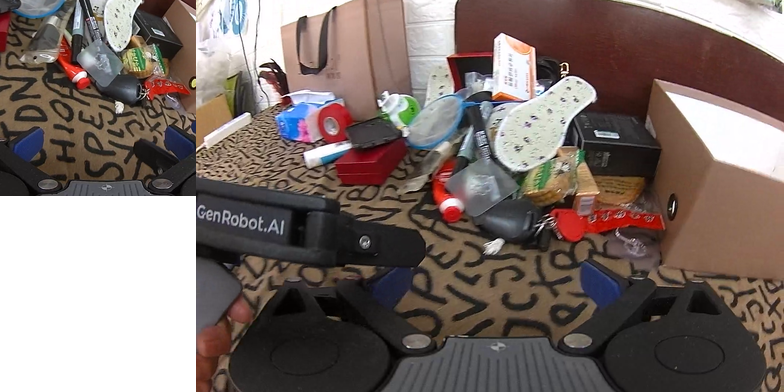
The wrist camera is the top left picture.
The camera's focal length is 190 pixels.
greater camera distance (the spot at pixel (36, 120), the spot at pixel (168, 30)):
the spot at pixel (168, 30)
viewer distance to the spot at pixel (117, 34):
29.8 cm
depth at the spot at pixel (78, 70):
24.7 cm
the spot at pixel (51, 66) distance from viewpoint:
25.3 cm
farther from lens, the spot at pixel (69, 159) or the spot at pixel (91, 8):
the spot at pixel (91, 8)
